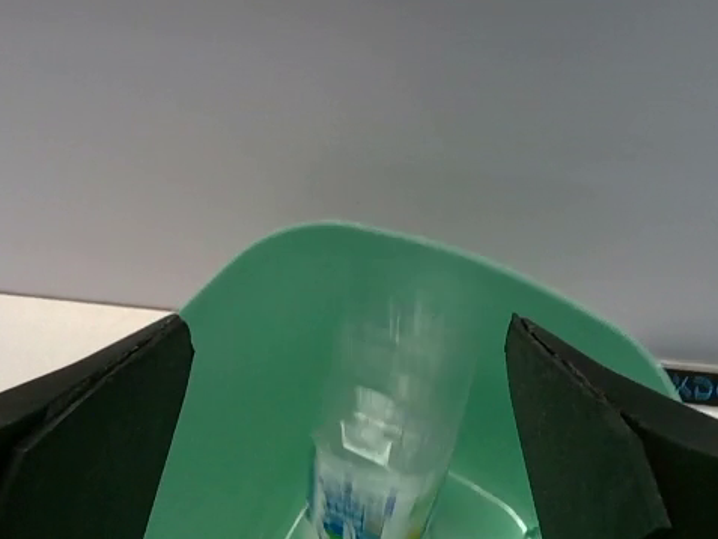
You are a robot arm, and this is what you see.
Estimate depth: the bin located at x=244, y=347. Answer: Roughly 30 cm.
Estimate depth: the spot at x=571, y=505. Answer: Roughly 10 cm.
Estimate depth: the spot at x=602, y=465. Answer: Roughly 9 cm.
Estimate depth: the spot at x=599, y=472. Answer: Roughly 9 cm.
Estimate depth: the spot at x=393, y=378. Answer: Roughly 33 cm.
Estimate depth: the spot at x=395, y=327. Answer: Roughly 31 cm.
